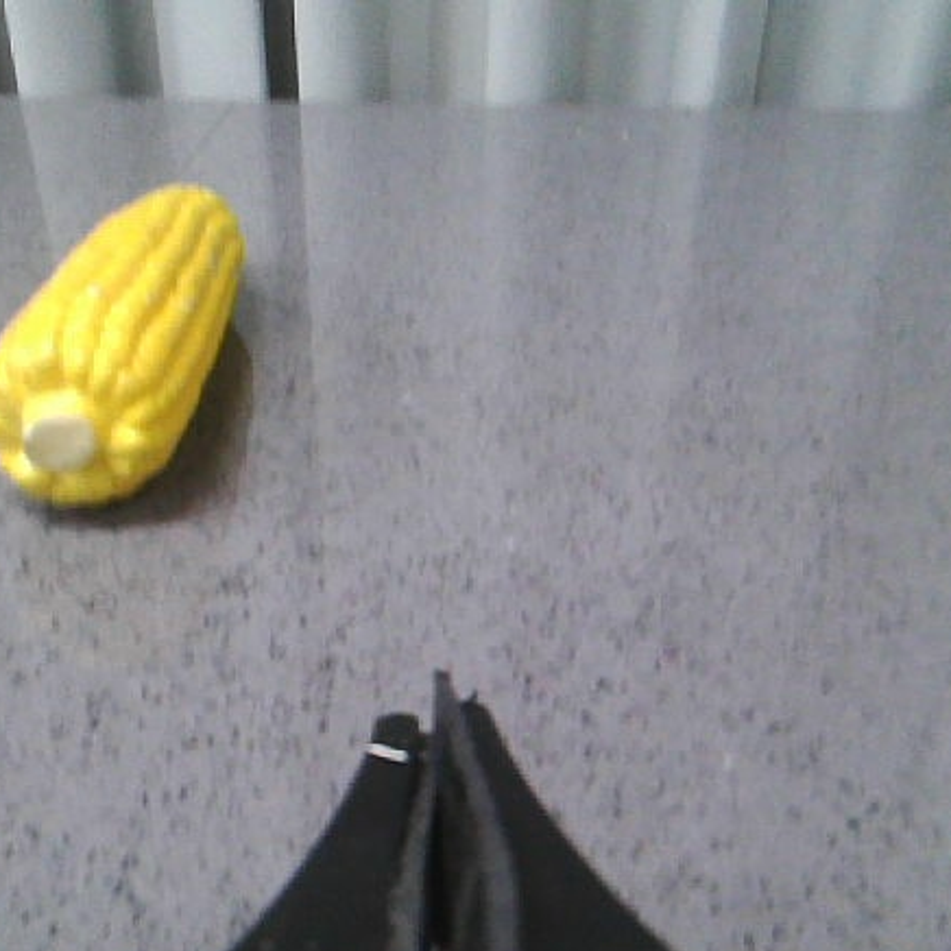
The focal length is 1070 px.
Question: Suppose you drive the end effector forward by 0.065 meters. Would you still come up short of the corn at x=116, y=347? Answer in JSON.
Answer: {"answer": true}

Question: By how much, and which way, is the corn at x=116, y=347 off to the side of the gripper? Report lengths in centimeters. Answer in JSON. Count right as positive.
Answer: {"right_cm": -7.4}

